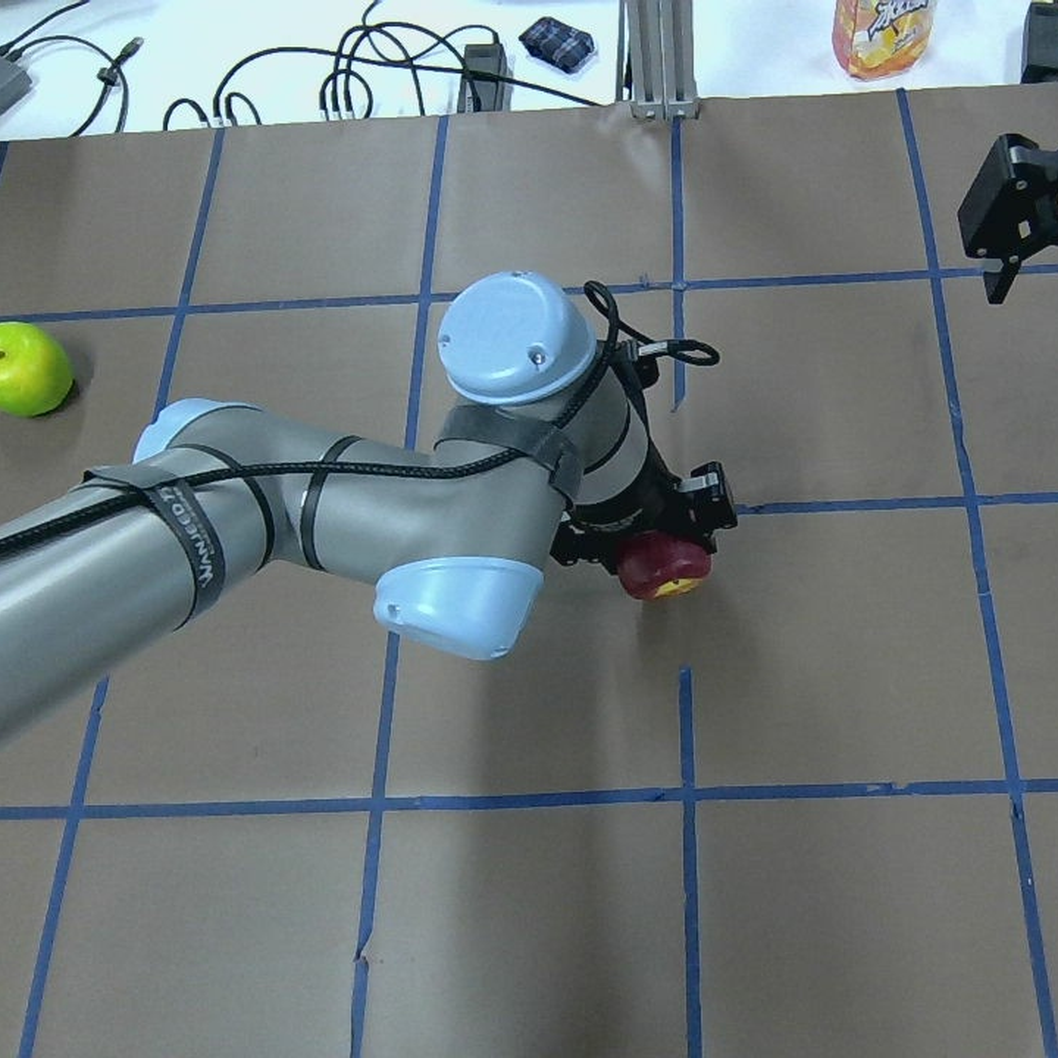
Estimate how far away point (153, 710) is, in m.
0.834
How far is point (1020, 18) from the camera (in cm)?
119.3
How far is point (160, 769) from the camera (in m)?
0.815
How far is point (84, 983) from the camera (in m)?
0.752
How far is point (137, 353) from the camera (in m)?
0.986
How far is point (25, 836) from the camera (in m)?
0.800
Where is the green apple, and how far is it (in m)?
(15, 368), 0.905 m
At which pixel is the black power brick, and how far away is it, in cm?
(482, 58), 120.9 cm
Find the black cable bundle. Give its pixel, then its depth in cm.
(397, 53), 122.7 cm
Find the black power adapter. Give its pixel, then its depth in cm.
(1045, 47), 113.0 cm
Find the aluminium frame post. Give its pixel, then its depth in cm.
(654, 38), 97.8 cm
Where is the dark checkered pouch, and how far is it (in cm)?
(567, 49), 120.4 cm
